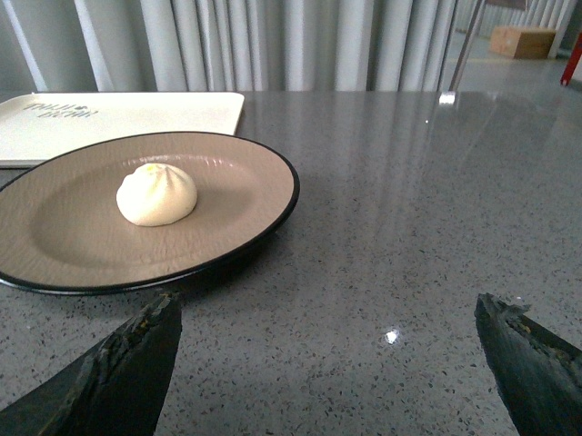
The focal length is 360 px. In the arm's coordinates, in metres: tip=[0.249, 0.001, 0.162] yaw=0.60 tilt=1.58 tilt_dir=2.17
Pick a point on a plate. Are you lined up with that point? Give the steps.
Plate: pixel (67, 240)
Where the gripper would land if it went straight down: below the picture
Error right in the picture ≈ -0.165 m
Error up in the picture ≈ 0.136 m
Picture right, in the arm's axes = (cos(yaw), sin(yaw)) = (cos(0.60), sin(0.60)) = (0.825, 0.565)
Picture up, in the arm's axes = (-sin(yaw), cos(yaw)) = (-0.565, 0.825)
Move = error right × picture right + error up × picture up = -0.165 × (0.825, 0.565) + 0.136 × (-0.565, 0.825) = (-0.213, 0.019) m
New position = tip + move = (0.249, 0.001) + (-0.213, 0.019) = (0.036, 0.020) m
Length of the move = √((-0.213)² + 0.019²) = 0.214 m
Lined up (within 0.02 m)? 0.214 ≥ 0.02, so no
